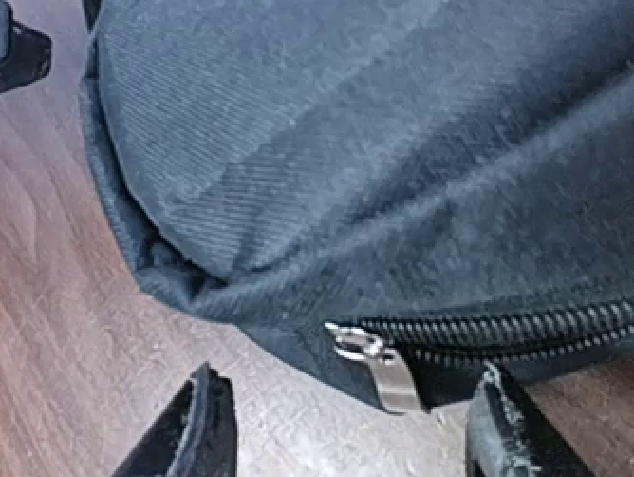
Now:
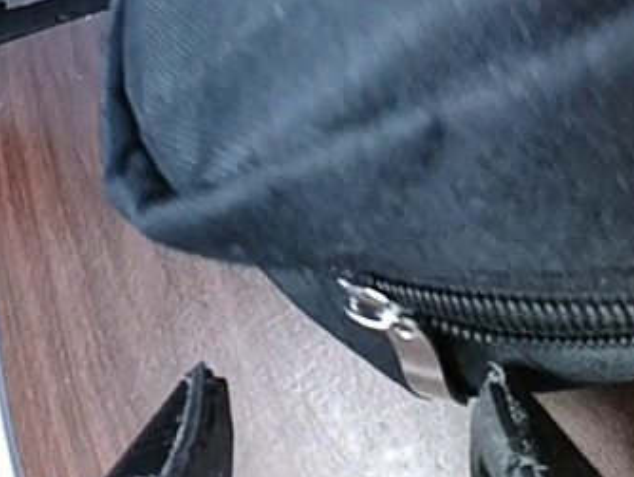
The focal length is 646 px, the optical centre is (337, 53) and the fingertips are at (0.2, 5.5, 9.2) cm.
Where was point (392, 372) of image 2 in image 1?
[365, 396]
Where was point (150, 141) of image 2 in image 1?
[175, 235]
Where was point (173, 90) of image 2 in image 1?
[189, 190]
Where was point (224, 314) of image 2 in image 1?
[179, 369]
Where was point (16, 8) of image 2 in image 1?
out of view
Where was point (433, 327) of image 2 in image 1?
[410, 352]
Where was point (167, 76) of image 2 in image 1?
[180, 178]
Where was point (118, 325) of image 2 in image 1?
[73, 394]
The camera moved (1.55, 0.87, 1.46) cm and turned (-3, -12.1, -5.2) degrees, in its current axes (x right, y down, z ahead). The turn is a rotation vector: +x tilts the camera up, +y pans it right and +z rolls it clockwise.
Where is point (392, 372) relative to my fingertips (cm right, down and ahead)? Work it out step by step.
Match in image 1: (365, 396)
Lens distortion: large, but it mostly cancels out here
With the camera's turn undone = (365, 396) rotated by (3, 12.1, 5.2) degrees = (472, 369)
Disparity in x = 472 − 392 = 80 px
Pixels from centre = 472 − 337 = 135 px
Depth = (focal length × move right − pixels from centre × move ahead) ÷ disparity = (646 × 1.55 − 135 × 1.46) ÷ 80 = (1001.3 − 197.1) ÷ 80 = 804.2 ÷ 80 = 10.1 cm
Right of the camera ≈ 0.9 cm
Down from the camera ≈ 5.5 cm
From the fingertips = (right, down, depth) − fingertips = (0.9, 5.5, 10.1) − (0.2, 5.5, 9.2) = (0.7, 0.0, 0.9) cm
Would the fingertips close on that exact spot? maybe
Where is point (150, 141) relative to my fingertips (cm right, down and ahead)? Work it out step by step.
Match in image 1: (175, 235)
Lens distortion: small
With the camera's turn undone = (175, 235) rotated by (3, 12.1, 5.2) degrees = (302, 185)
Disparity in x = 302 − 150 = 152 px
Pixels from centre = 302 − 337 = -35 px
Depth = (focal length × move right − pixels from centre × move ahead) ÷ disparity = (646 × 1.55 − (-35) × 1.46) ÷ 152 = (1001.3 − (-51.1)) ÷ 152 = 1052.4 ÷ 152 = 6.9 cm
Right of the camera = (x − centre x) × depth ÷ focal length = (150 − 337) × 6.9 ÷ 646 = -2.0 cm
Down from the camera = (y − centre y) × depth ÷ focal length = (141 − 53) × 6.9 ÷ 646 = 0.9 cm
From the fingertips = (right, down, depth) − fingertips = (-2.0, 0.9, 6.9) − (0.2, 5.5, 9.2) = (-2.2, -4.6, -2.3) cm
Would the fingertips close on that exact spot? no
